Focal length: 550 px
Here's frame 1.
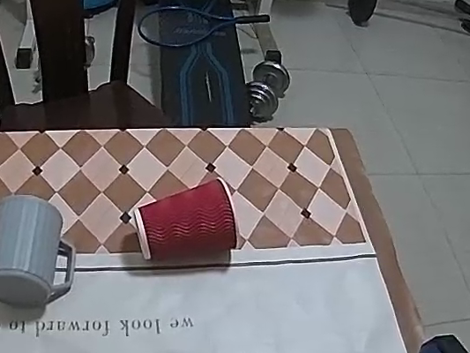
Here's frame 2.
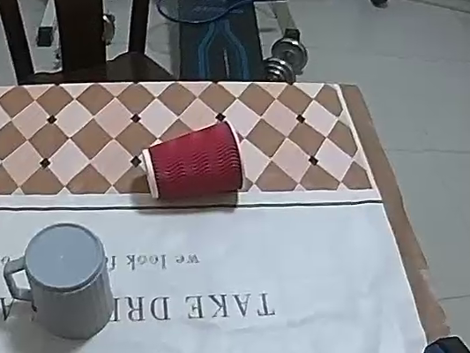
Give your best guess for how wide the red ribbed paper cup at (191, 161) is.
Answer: ~7.4 centimetres
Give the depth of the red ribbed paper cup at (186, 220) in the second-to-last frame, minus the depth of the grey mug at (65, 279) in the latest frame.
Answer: 13.2 centimetres
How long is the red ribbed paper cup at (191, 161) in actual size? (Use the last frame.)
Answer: ~11.0 centimetres
